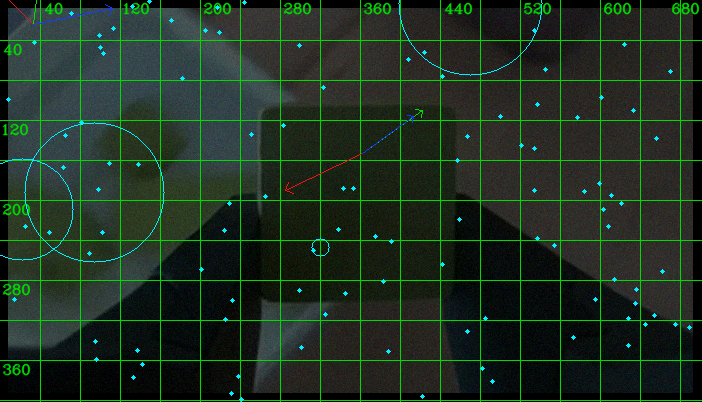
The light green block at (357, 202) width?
Approximately 3.0 cm.
